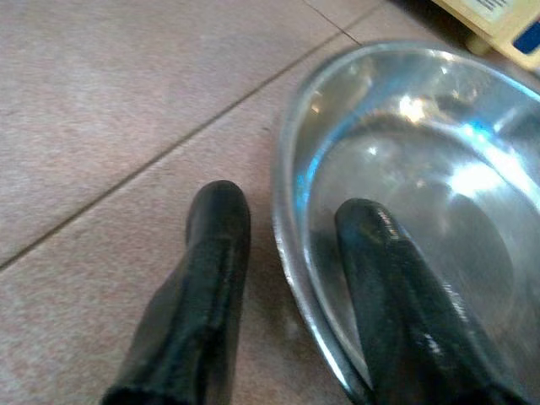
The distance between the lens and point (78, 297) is 4 inches.
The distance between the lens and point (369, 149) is 6 inches.
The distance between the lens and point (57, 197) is 4 inches.
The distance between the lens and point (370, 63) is 5 inches.
